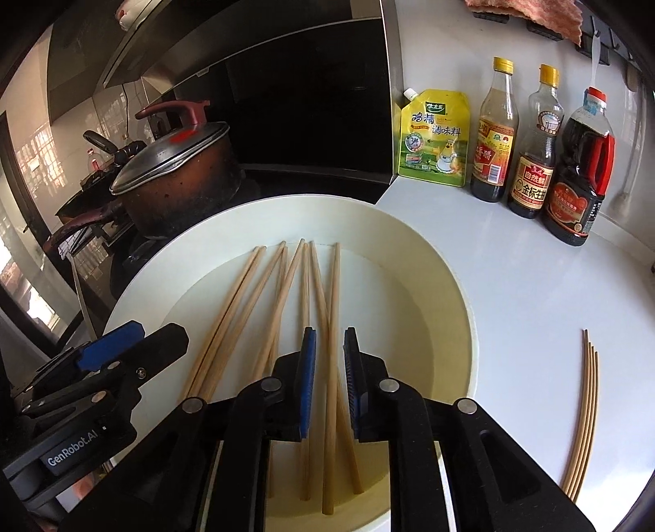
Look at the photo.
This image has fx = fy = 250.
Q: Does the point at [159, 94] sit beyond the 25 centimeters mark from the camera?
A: yes
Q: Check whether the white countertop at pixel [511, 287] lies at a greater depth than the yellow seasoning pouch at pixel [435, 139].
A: no
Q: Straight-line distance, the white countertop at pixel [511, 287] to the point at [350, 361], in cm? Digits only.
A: 24.4
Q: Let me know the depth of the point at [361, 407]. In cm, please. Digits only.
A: 7.2
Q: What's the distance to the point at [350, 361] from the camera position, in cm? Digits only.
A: 9.5
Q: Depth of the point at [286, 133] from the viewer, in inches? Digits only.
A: 17.6
